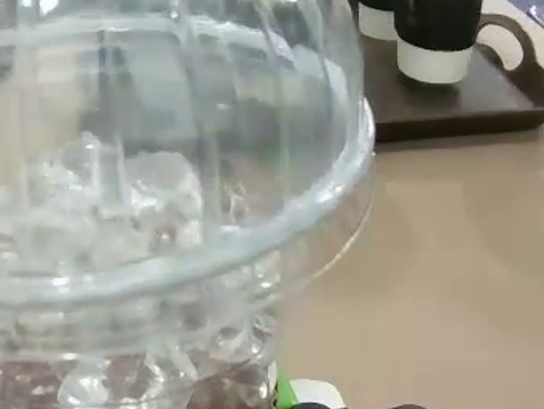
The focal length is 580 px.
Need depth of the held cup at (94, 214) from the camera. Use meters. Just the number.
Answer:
0.08
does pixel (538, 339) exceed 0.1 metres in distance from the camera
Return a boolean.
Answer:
true
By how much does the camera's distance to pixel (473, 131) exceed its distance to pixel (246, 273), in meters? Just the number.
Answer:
0.34
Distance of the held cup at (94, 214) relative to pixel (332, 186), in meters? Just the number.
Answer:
0.04
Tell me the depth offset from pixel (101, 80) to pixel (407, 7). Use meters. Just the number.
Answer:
0.35
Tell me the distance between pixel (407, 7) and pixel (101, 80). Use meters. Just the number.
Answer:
0.40
